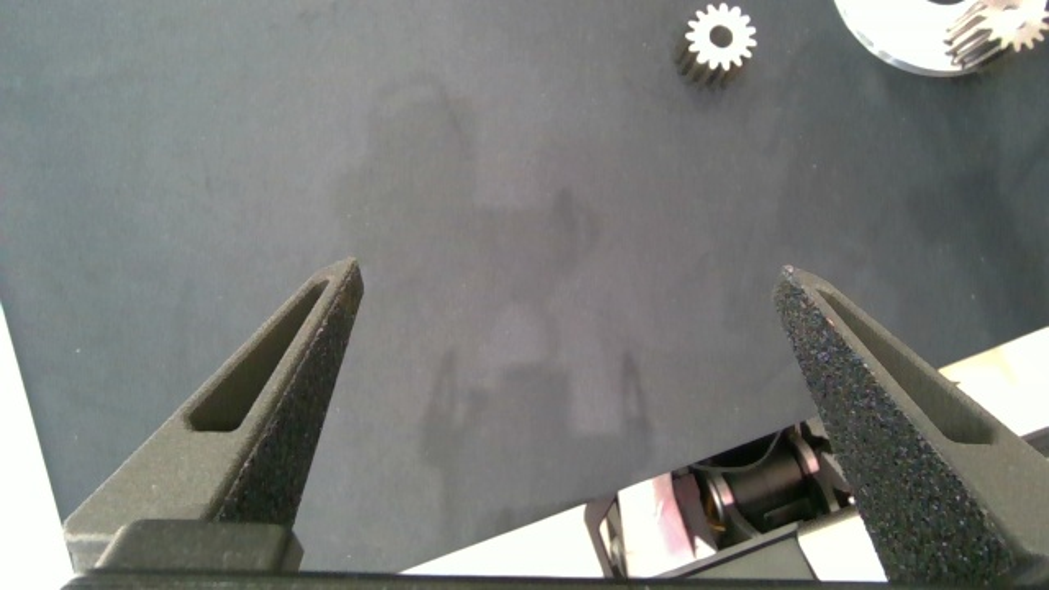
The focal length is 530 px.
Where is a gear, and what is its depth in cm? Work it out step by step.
Position in the image: (718, 41)
Opposite edges: (686, 34), (752, 56)
Apparent size = sqrt((752 - 686)^2 + (56 - 34)^2) = 70 px
Actual size: about 4.2 cm
Distance from the camera = focal length * actual size / apparent size = 530 * 4.2 / 70 = 31.8 cm
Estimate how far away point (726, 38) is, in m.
0.326
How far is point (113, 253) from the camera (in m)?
0.323
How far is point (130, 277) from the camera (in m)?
0.322
